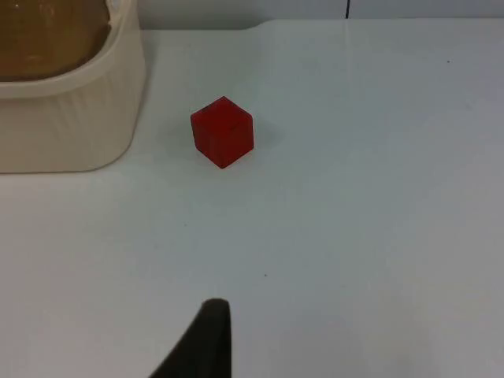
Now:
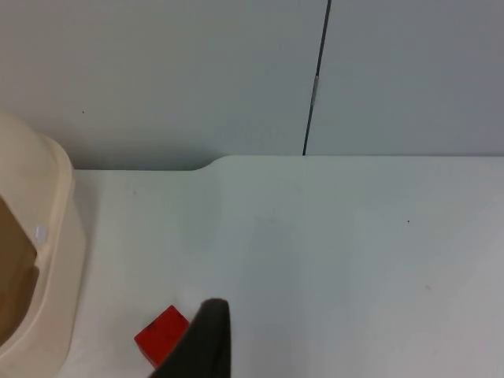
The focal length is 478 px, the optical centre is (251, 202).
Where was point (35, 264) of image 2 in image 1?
[108, 23]
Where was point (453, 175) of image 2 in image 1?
[492, 32]
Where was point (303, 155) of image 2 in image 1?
[346, 18]
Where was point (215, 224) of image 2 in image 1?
[262, 66]
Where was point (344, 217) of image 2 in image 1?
[386, 60]
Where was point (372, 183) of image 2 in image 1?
[414, 38]
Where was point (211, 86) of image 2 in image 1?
out of view
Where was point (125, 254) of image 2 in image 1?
[180, 84]
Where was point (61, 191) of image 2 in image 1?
out of view
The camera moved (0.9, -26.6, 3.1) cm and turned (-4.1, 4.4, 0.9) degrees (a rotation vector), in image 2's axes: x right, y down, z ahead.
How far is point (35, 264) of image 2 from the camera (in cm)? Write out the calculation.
In image 1: (108, 23)
Lens distortion: small
Corrected for the turn = (108, 23) rotated by (4.1, -4.4, -0.9) degrees = (59, -20)
Parallax in y = -20 − 264 = -284 px
Pixels from centre = -20 − 202 = -222 px
Depth = (focal length × move down − pixels from centre × move ahead) ÷ parallax = (478 × (-26.6) − (-222) × 3.1) ÷ (-284) = (-12714.8 − (-688.2)) ÷ (-284) = -12026.6 ÷ (-284) = 42.3 cm
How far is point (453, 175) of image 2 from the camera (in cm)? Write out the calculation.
In image 1: (492, 32)
Lens distortion: small
Corrected for the turn = (492, 32) rotated by (4.1, -4.4, -0.9) degrees = (451, -4)
Parallax in y = -4 − 175 = -179 px
Pixels from centre = -4 − 202 = -206 px
Depth = (focal length × move down − pixels from centre × move ahead) ÷ parallax = (478 × (-26.6) − (-206) × 3.1) ÷ (-179) = (-12714.8 − (-638.6)) ÷ (-179) = -12076.2 ÷ (-179) = 67.5 cm
